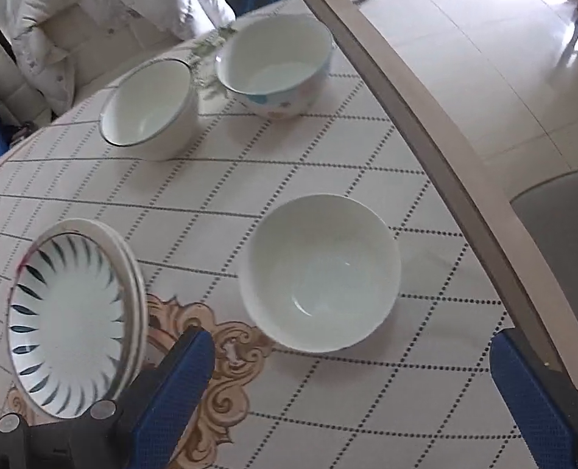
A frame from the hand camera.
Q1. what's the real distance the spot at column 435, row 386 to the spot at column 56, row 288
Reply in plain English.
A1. That's roughly 14.9 inches.

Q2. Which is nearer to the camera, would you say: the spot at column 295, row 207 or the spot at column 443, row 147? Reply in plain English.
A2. That would be the spot at column 295, row 207.

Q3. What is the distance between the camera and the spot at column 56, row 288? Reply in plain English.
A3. The depth is 13.6 inches.

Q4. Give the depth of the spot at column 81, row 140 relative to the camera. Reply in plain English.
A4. 17.4 inches from the camera.

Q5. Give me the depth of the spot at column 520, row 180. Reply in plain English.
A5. I'd say 40.1 inches.

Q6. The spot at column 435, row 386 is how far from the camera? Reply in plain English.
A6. About 10.4 inches.

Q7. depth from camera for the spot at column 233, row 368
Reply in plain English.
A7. Estimated at 12.0 inches.

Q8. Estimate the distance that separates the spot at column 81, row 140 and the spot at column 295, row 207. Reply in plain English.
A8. roughly 13.6 inches

